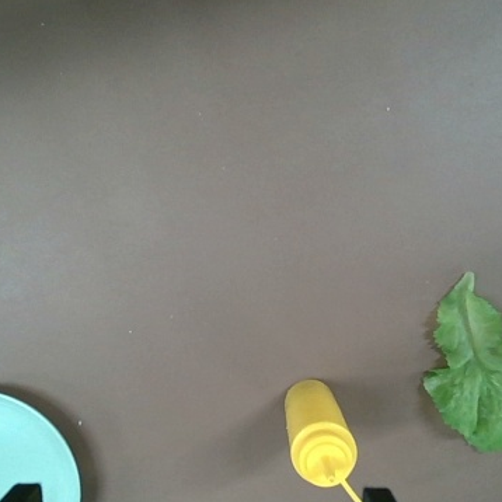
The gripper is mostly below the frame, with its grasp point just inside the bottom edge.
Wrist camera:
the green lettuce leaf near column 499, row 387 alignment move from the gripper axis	25.6 cm to the right and 6.1 cm down
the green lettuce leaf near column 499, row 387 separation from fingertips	42.8 cm
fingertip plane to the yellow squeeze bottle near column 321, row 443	21.1 cm
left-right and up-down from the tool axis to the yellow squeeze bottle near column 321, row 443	6.8 cm to the right and 6.5 cm down
